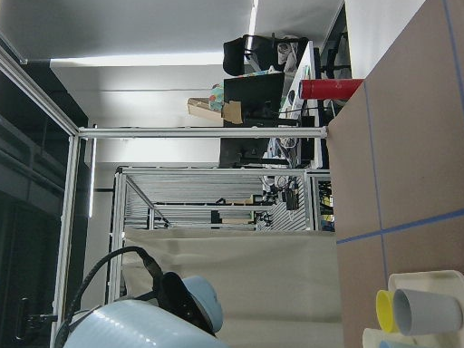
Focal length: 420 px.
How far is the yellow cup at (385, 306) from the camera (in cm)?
74.0
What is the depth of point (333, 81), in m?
1.328
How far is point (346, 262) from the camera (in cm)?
126.6
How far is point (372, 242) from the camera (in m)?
1.063
